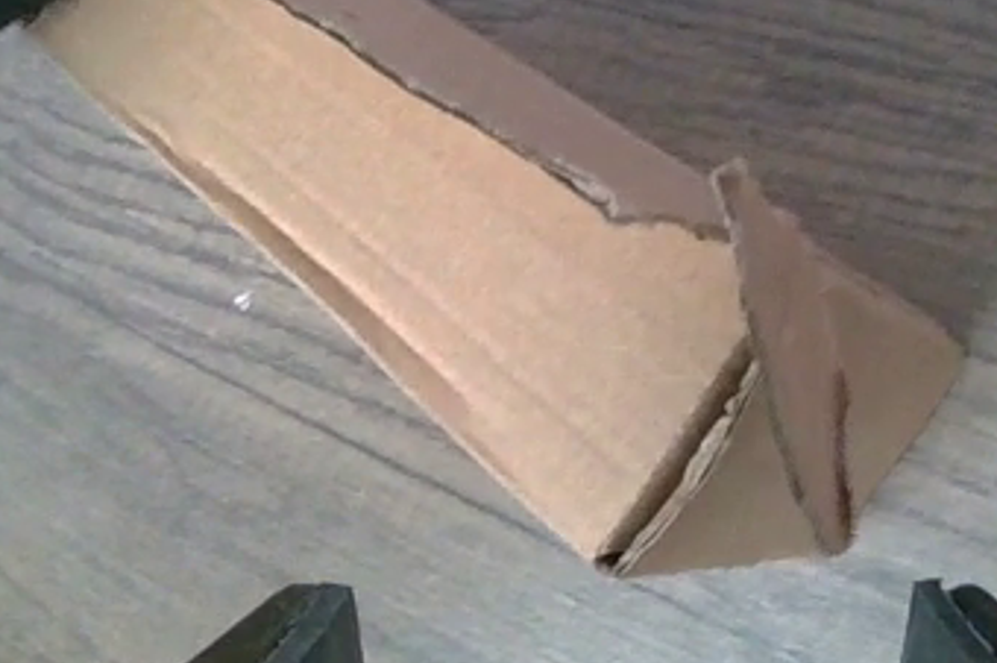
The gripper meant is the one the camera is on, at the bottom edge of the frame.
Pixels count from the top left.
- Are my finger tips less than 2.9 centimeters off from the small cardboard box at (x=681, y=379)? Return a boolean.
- false
